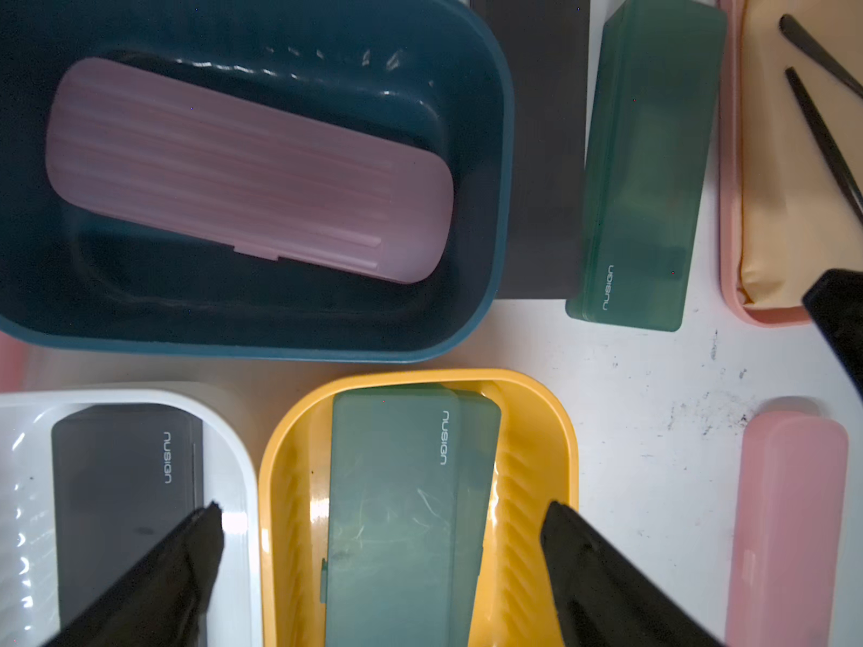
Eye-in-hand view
whats the distance gripper tips -> the pink pencil case at (247, 168)
Use inches. Format: JSON
=> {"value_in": 7.1}
Is the dark blue tub at (219, 350) positioned to the left or right of the gripper in this frame? Format: JSON
=> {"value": "left"}
how far is the dark blue tub at (219, 350) in front of gripper along the direction its pointing
Use inches. Format: JSON
=> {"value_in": 3.1}
